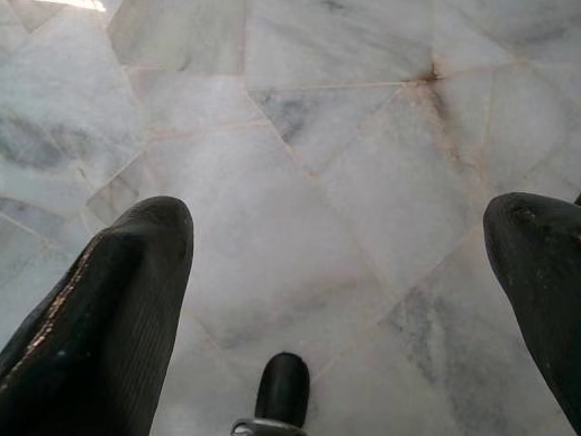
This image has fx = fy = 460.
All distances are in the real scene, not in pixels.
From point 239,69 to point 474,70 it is 39.6 cm.
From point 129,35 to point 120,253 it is 86.8 cm.
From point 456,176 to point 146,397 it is 71.3 cm.
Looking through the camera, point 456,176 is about 71.8 cm away.
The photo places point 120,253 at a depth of 6.8 cm.
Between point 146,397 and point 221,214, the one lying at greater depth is point 221,214.
